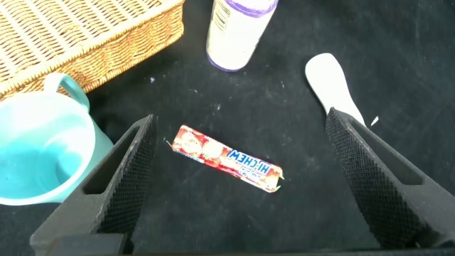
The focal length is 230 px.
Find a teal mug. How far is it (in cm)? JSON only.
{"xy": [55, 144], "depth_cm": 23.2}
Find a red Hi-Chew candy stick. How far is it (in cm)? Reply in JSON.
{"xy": [195, 145], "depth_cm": 25.6}
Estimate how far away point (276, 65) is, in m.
0.332
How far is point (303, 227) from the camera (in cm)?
26.2
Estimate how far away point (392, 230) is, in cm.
7.5
